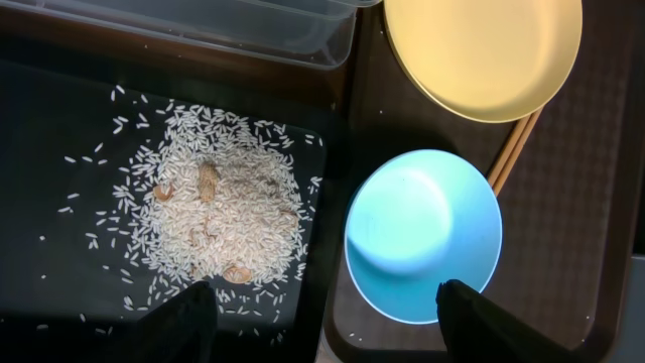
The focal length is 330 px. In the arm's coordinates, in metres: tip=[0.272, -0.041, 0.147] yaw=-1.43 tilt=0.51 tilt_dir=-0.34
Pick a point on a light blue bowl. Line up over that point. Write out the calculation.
Light blue bowl: pixel (424, 221)
Going straight down, the gripper lands at: (271, 227)
Gap right in the image ≈ 0.123 m
Gap up in the image ≈ 0.002 m
Image right, in the arm's axes = (cos(yaw), sin(yaw)) = (cos(-1.43), sin(-1.43)) = (0.140, -0.990)
Image up, in the arm's axes = (-sin(yaw), cos(yaw)) = (0.990, 0.140)
Move = gap right × image right + gap up × image up = 0.123 × (0.140, -0.990) + 0.002 × (0.990, 0.140) = (0.019, -0.121) m
New position = tip + move = (0.272, -0.041) + (0.019, -0.121) = (0.291, -0.162) m
Distance to move = √(0.019² + (-0.121)²) = 0.122 m
Lined up already (within 0.02 m)? 0.122 ≥ 0.02, so no
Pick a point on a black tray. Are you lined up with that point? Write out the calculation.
Black tray: pixel (58, 109)
Going straight down, the gripper lands at: (271, 227)
Gap right in the image ≈ -0.136 m
Gap up in the image ≈ 0.079 m
Image right, in the arm's axes = (cos(yaw), sin(yaw)) = (cos(-1.43), sin(-1.43)) = (0.140, -0.990)
Image up, in the arm's axes = (-sin(yaw), cos(yaw)) = (0.990, 0.140)
Move = gap right × image right + gap up × image up = -0.136 × (0.140, -0.990) + 0.079 × (0.990, 0.140) = (0.059, 0.146) m
New position = tip + move = (0.272, -0.041) + (0.059, 0.146) = (0.331, 0.105) m
Distance to move = √(0.059² + 0.146²) = 0.157 m
Lined up (within 0.02 m)? 0.157 ≥ 0.02, so no
